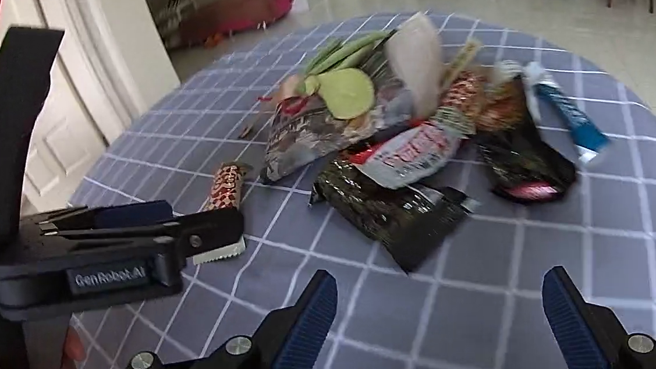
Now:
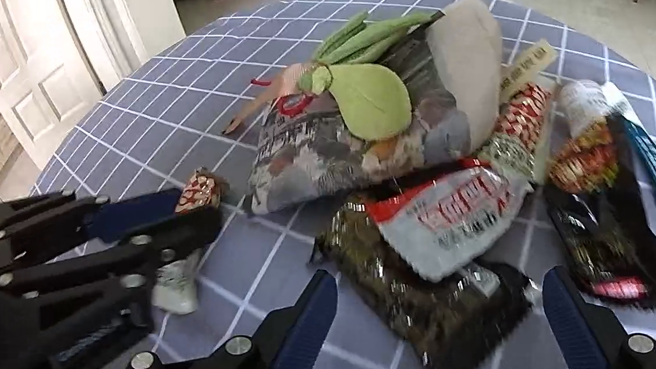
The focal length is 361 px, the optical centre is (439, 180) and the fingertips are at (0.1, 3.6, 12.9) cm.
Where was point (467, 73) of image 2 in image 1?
[412, 65]
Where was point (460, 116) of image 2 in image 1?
[407, 92]
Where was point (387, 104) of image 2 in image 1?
[357, 92]
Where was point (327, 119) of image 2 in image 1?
[318, 112]
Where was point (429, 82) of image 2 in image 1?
[386, 75]
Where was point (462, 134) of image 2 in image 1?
[409, 103]
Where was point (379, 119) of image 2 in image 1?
[353, 103]
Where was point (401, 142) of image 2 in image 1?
[368, 114]
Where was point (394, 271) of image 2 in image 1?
[367, 193]
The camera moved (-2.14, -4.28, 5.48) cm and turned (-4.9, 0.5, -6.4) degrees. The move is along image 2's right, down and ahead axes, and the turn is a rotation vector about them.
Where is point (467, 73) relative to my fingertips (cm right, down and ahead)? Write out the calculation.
Same point in image 1: (412, 65)
Lens distortion: small
Corrected for the turn = (412, 65) rotated by (4.9, -0.5, 6.4) degrees = (423, 27)
Shift in y = 27 - 73 = -46 px
Pixels from centre = 27 - 180 = -153 px
Depth = (focal length * move down - pixels from centre * move ahead) / shift = (361 * (-4.28) - (-153) * 5.48) / (-46) = (-1545.08 - (-838.44)) / (-46) = -706.64 / (-46) = 15.4 cm
Right of the camera ≈ 1.2 cm
Down from the camera ≈ -4.8 cm
From the fingertips = (right, down, depth) - fingertips = (1.2, -4.8, 15.4) - (0.1, 3.6, 12.9) = (1.1, -8.4, 2.5) cm
Between the fingers? no
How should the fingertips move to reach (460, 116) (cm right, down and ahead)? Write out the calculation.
Same point in image 1: (407, 92)
Lens distortion: small
Corrected for the turn = (407, 92) rotated by (4.9, -0.5, 6.4) degrees = (415, 55)
Shift in y = 55 - 116 = -61 px
Pixels from centre = 55 - 180 = -125 px
Depth = (focal length * move down - pixels from centre * move ahead) / shift = (361 * (-4.28) - (-125) * 5.48) / (-61) = (-1545.08 - (-685)) / (-61) = -860.08 / (-61) = 14.1 cm
Right of the camera = (x - centre x) * depth / focal length = (460 - 439) * 14.1 / 361 = 0.8 cm
Down from the camera = (y - centre y) * depth / focal length = (116 - 180) * 14.1 / 361 = -2.5 cm
From the fingertips = (right, down, depth) - fingertips = (0.8, -2.5, 14.1) - (0.1, 3.6, 12.9) = (0.7, -6.1, 1.2) cm
Between the fingers? no
